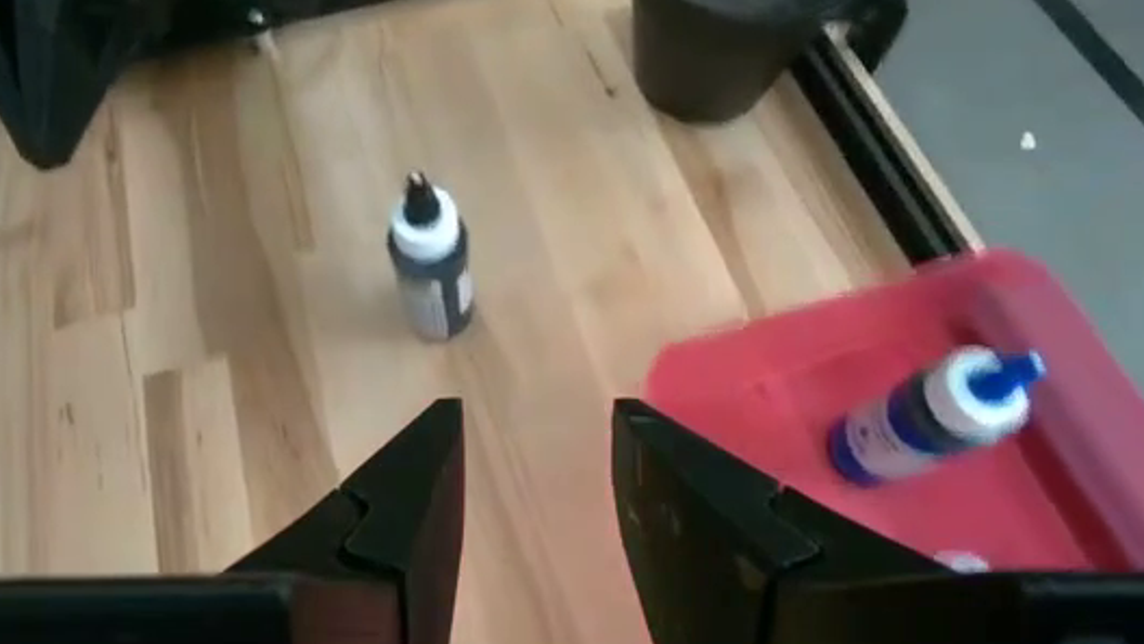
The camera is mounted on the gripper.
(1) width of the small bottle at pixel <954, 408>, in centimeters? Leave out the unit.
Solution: 3.1
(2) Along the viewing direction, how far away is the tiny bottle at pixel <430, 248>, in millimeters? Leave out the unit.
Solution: 283
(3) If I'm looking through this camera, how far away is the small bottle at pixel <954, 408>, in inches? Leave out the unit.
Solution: 9.8
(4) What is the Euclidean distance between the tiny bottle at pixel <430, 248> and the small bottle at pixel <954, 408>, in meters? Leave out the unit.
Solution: 0.201
